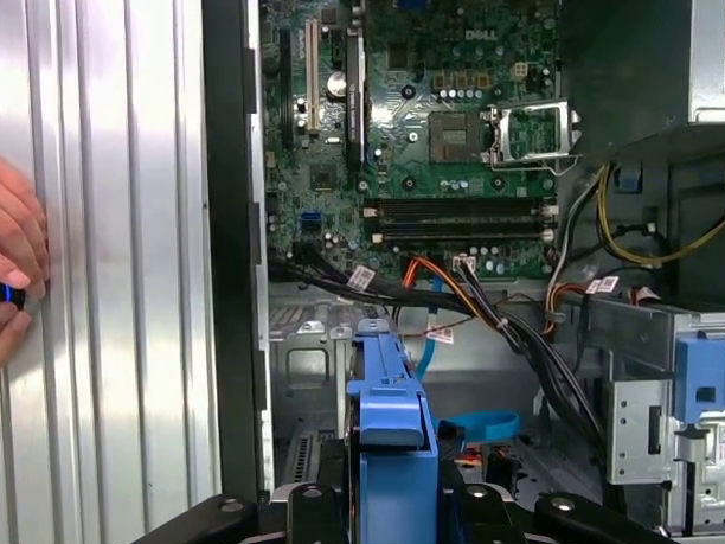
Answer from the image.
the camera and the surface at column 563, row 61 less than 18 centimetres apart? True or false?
False.
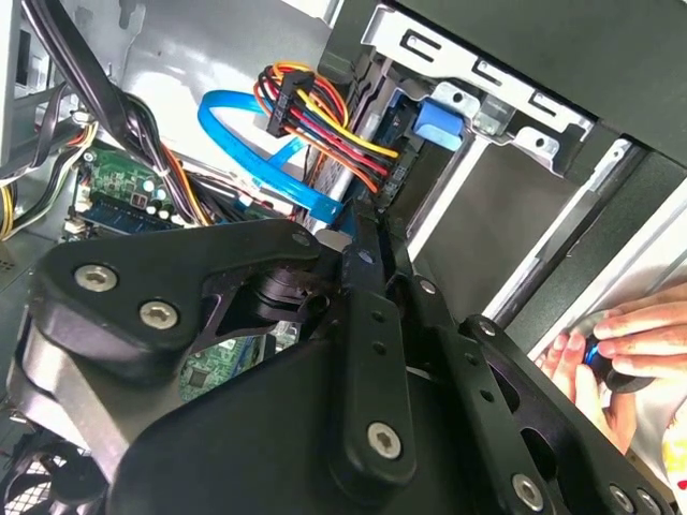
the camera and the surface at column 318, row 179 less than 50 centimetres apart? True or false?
True.
